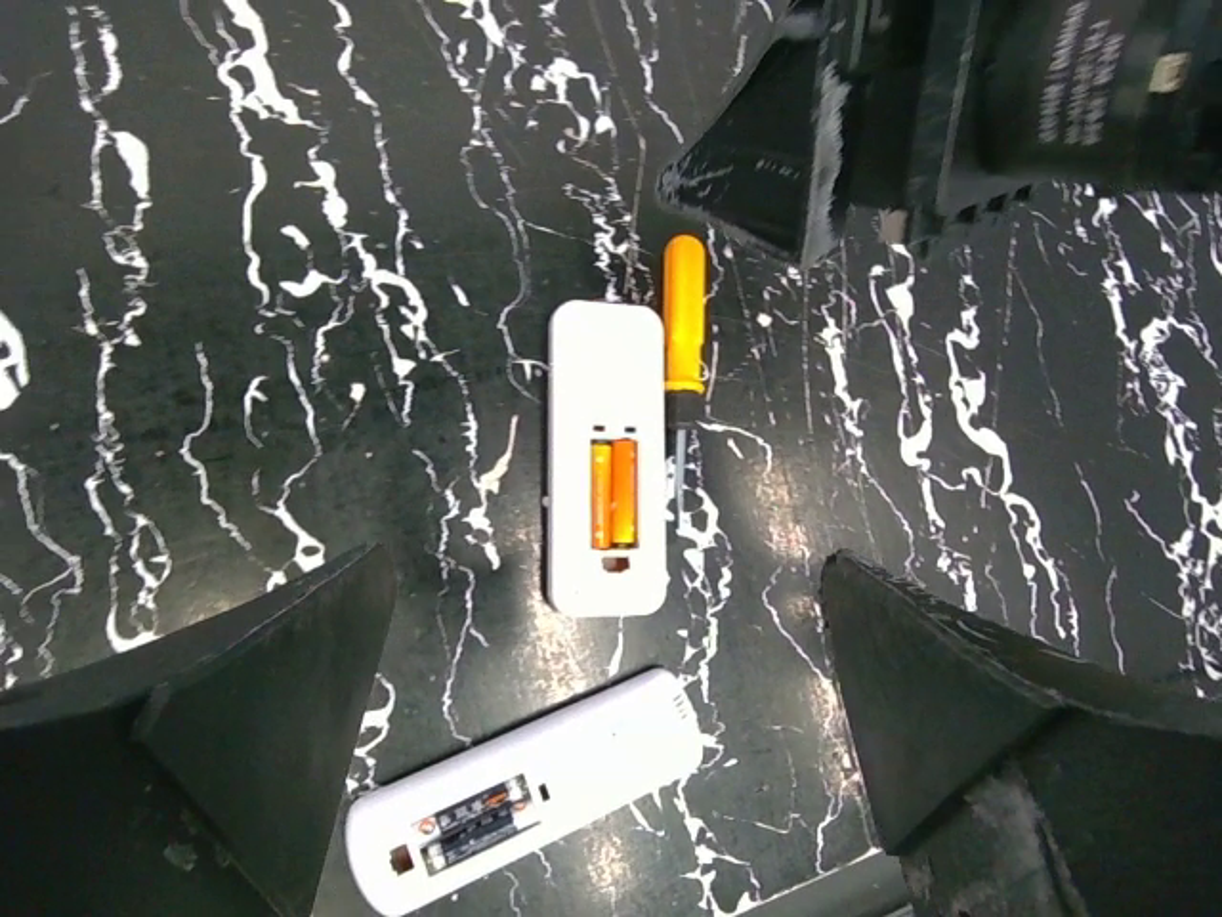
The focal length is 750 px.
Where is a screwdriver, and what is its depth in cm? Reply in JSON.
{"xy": [684, 249], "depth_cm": 33.4}
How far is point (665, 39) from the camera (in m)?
0.357
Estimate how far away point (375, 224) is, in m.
0.310
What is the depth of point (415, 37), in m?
0.323
